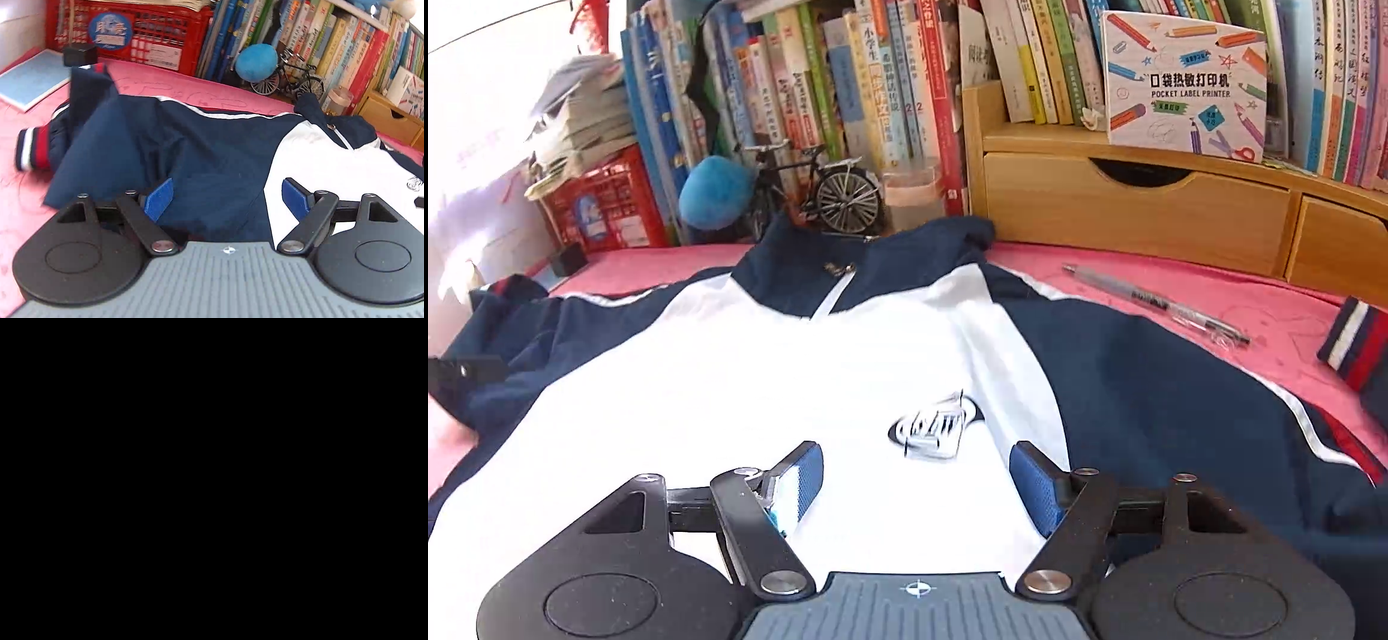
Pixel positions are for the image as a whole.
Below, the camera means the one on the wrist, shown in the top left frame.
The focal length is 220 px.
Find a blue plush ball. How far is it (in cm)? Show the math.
Location: (256, 62)
Edge pixels: (248, 46), (264, 78)
Span in the image = sqrt((264 - 248)^2 + (78 - 46)^2) = 36 px
Actual span ≈ 6.3 cm
Distance from the camera = focal length * actual span / span in the image = 220 * 6.3 / 36 = 38.5 cm
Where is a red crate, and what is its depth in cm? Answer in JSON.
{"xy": [126, 34], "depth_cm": 34.9}
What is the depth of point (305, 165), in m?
0.261
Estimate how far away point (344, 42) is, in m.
0.404
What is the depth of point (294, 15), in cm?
37.2
